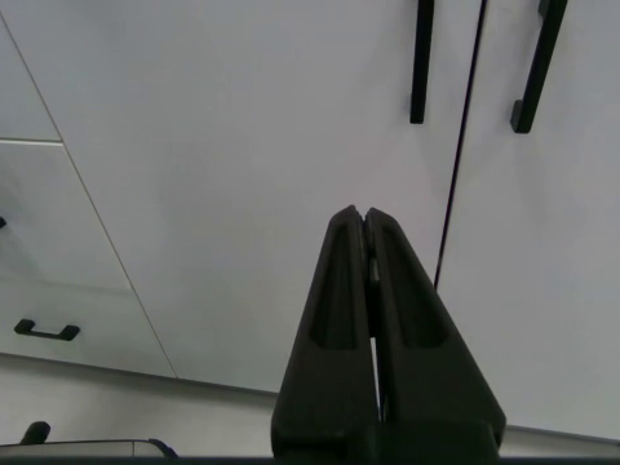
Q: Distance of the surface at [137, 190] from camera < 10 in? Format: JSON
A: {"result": false}
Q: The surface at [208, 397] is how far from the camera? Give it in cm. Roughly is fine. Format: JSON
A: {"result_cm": 77}
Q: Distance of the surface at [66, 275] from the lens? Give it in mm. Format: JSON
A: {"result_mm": 585}
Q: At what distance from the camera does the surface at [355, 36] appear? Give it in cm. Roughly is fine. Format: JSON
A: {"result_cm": 31}
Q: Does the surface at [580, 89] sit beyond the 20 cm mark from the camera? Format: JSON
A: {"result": true}
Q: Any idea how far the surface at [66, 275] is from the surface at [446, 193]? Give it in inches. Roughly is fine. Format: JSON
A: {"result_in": 20}
